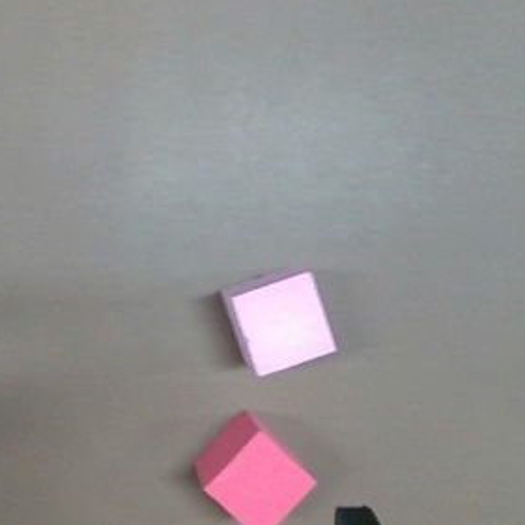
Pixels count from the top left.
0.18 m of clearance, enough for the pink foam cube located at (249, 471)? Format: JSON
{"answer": true}
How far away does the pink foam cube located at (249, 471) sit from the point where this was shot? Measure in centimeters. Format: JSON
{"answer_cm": 51.8}
